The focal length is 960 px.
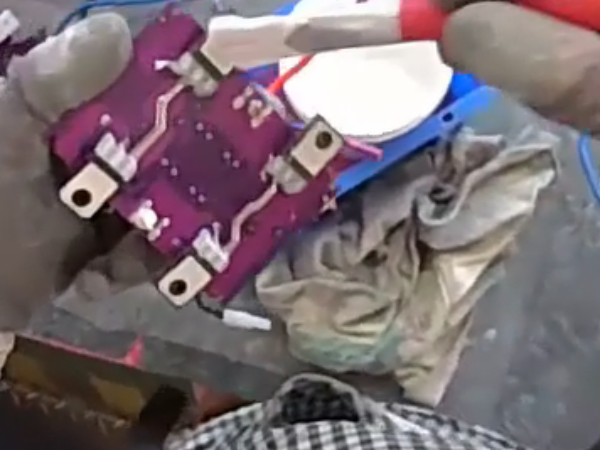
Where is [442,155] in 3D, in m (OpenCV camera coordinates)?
(0.090, -0.044, 0.633)

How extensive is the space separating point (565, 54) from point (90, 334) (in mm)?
464

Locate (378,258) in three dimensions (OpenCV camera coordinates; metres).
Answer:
(0.049, 0.022, 0.626)

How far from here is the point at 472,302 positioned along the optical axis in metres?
0.62

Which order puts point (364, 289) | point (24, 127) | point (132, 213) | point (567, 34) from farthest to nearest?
point (364, 289), point (132, 213), point (24, 127), point (567, 34)

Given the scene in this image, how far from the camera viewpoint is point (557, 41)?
0.844 feet

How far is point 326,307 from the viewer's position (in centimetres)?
61.5

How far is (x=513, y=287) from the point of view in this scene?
0.64 m

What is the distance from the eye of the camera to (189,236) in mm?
346

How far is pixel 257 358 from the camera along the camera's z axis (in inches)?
25.13

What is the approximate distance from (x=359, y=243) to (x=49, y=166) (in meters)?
0.32

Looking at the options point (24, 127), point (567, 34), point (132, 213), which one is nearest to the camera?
point (567, 34)

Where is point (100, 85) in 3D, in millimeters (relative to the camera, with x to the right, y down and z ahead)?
(-64, -45, 307)

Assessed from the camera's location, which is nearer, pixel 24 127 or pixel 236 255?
pixel 24 127

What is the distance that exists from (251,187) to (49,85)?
85mm

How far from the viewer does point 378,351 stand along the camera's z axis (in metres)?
0.61

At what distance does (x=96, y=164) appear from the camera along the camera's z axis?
0.32 m

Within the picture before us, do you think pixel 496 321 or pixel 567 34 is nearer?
pixel 567 34

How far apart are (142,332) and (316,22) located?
391mm

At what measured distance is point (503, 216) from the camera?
2.031 ft

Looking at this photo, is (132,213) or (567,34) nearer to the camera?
(567,34)

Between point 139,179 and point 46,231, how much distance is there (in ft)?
0.13

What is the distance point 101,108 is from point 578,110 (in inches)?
5.89
